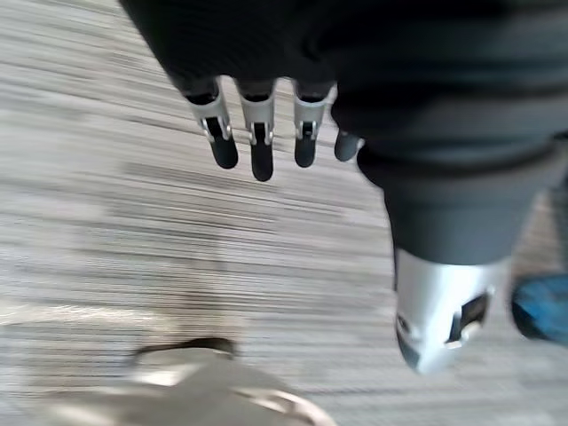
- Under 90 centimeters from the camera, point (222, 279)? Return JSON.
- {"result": true}
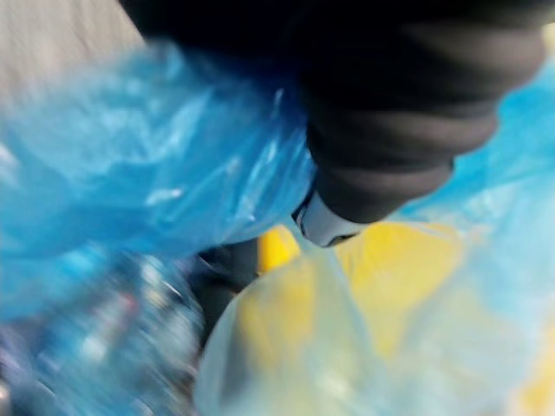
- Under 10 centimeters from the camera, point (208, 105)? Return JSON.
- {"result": true}
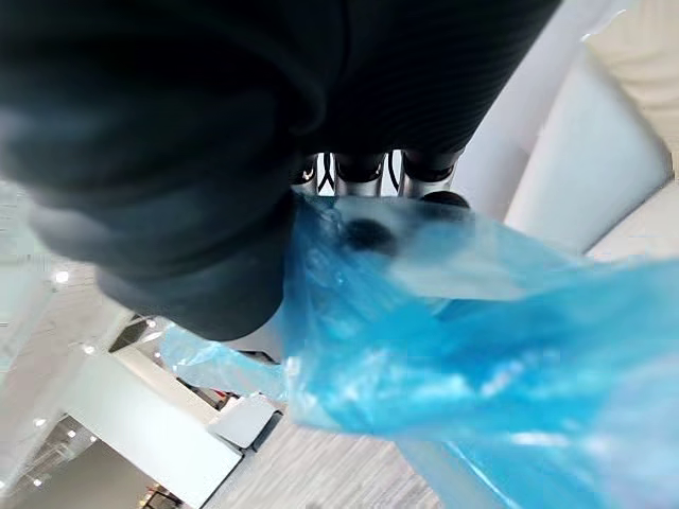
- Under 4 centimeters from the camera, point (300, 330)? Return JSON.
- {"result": false}
